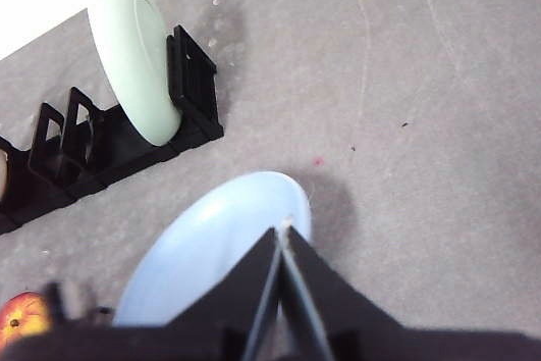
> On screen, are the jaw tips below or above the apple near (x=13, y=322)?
Above.
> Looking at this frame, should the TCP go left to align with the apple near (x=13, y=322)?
Yes.
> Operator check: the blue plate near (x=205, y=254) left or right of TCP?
left
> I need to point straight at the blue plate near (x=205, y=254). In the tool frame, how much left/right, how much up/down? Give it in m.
0.068 left, 0.160 down
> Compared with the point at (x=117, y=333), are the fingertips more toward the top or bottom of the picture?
Top.
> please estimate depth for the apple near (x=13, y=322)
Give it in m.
0.433
